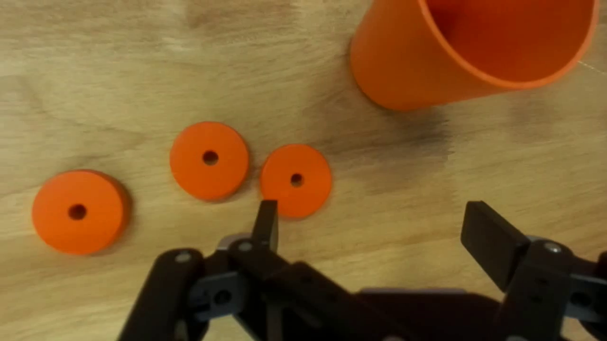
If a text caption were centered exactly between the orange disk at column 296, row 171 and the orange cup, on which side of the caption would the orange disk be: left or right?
Left

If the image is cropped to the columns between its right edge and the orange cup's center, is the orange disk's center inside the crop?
No

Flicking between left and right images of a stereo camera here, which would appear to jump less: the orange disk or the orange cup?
The orange disk

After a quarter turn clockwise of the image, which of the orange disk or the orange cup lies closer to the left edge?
The orange disk

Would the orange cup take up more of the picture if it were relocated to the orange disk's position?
No

